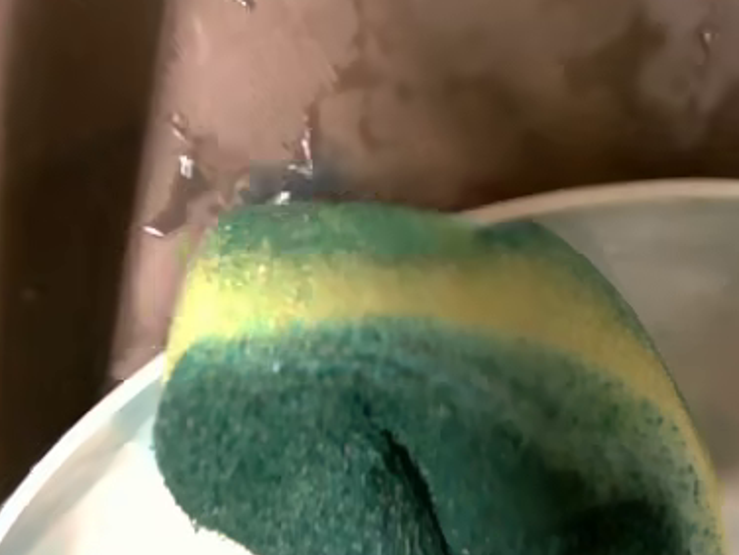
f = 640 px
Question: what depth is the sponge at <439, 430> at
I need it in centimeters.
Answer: About 6.2 cm from the camera.

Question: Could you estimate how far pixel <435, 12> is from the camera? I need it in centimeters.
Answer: 7.5 cm from the camera.

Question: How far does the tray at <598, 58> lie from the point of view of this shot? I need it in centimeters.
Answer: I'd say 7.7 cm.

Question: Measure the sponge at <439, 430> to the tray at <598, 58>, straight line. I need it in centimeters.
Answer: Straight line: 5.0 cm.

